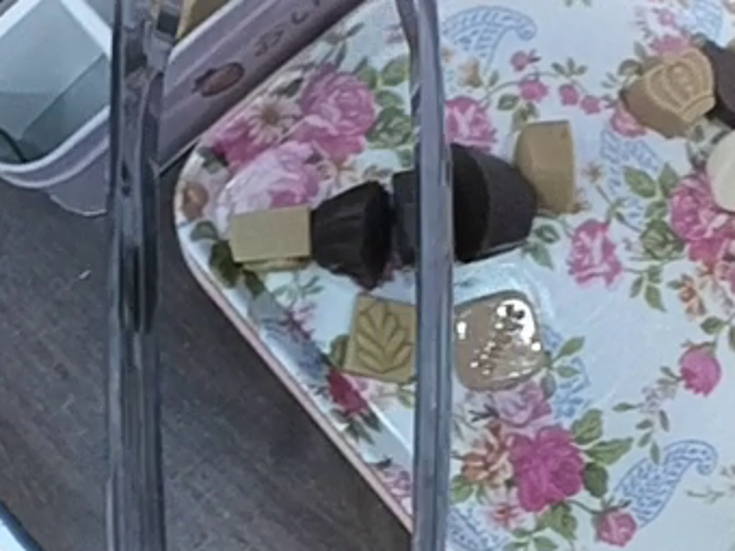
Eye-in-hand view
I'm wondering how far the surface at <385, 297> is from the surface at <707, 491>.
The estimated distance from the surface at <385, 297> to the surface at <707, 491> is 4.7 inches.
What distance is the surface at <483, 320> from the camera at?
The surface at <483, 320> appears at a camera distance of 8.0 inches.
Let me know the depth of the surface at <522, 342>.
Relative to the camera, the surface at <522, 342> sits at a depth of 8.0 inches.
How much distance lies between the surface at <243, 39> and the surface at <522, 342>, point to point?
The segment joining the surface at <243, 39> and the surface at <522, 342> has a length of 4.4 inches.
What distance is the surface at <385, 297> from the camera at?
The distance from the camera to the surface at <385, 297> comes out to 8.4 inches.
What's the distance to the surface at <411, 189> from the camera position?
The camera sees the surface at <411, 189> at a depth of 7.7 inches.
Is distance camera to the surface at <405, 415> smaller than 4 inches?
no
